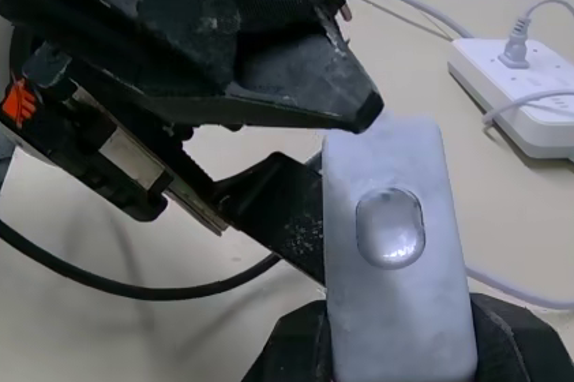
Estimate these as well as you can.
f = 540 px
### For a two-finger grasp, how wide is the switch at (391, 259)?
0.012 m

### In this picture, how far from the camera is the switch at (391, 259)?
0.094 m

